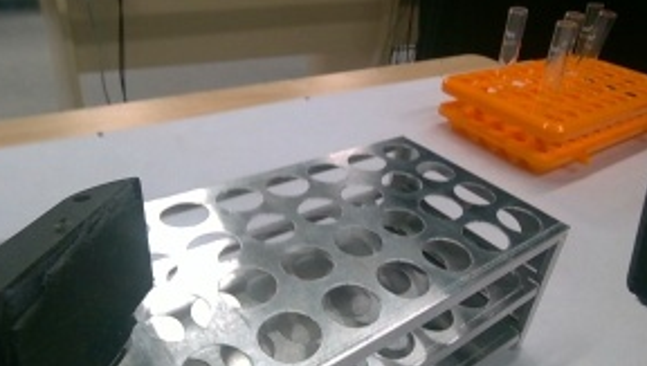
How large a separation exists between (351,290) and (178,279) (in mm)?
56

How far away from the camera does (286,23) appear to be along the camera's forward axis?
1.724m

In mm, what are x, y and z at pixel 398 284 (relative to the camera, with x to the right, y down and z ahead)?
(26, 34, 165)

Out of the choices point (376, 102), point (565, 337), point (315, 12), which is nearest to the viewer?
point (565, 337)

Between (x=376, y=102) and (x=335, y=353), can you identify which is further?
(x=376, y=102)

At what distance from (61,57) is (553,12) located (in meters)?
1.381

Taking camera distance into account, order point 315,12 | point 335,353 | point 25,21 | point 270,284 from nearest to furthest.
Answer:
1. point 335,353
2. point 270,284
3. point 315,12
4. point 25,21

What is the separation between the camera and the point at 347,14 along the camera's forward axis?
6.007 feet

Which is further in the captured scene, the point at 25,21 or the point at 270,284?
the point at 25,21

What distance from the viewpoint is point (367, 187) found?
21.4cm

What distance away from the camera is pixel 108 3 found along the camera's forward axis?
4.594 ft

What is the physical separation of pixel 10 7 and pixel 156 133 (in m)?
3.797

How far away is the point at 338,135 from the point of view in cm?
43.1

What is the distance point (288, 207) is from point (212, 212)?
1.17 inches

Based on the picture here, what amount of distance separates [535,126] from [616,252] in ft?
0.368

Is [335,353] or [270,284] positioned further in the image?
[270,284]

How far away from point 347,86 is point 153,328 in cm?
49.5

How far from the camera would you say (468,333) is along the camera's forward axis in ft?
0.616

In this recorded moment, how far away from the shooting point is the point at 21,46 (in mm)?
2717

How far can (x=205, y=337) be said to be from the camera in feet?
0.454

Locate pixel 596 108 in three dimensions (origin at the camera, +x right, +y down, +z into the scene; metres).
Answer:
(0.234, -0.064, 0.411)

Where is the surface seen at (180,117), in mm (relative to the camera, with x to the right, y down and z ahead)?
(-138, -63, 480)

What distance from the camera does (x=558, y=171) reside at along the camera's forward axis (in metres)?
0.409
